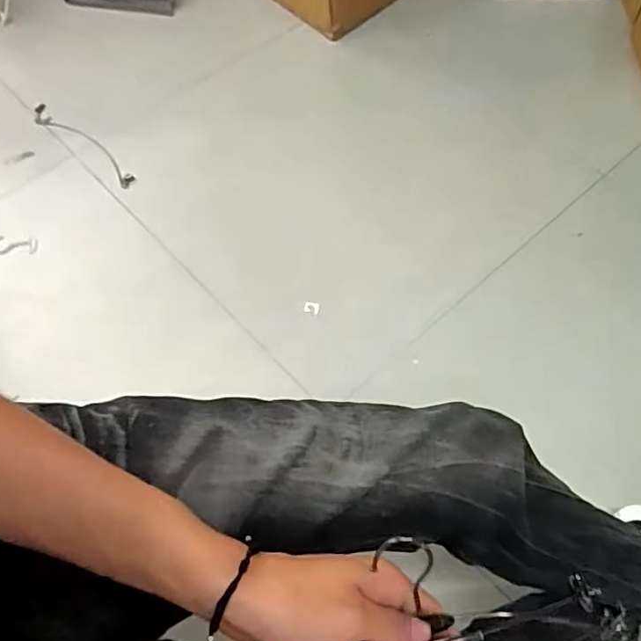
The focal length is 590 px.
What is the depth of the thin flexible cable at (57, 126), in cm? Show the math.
Edge pixels: (34, 106), (135, 183)
Actual size ≈ 26.3 cm
Size in pixels = √((135 - 34)² + (183 - 106)²) = 127 px
Distance from the camera = focal length · actual size / size in pixels = 590 · 26.3 / 127 = 122.2 cm
